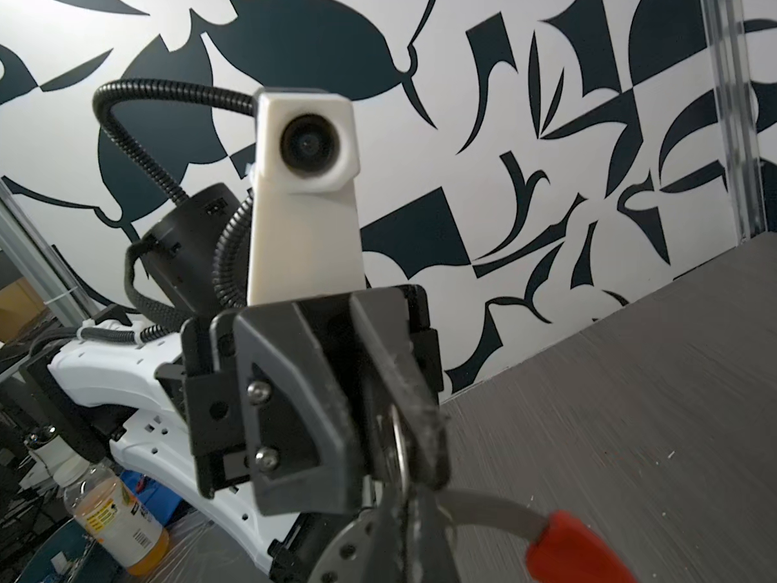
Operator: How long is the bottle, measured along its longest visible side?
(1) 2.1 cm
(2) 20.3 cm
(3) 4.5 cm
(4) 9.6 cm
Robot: (2)
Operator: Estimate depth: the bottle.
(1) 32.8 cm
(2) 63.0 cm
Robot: (2)
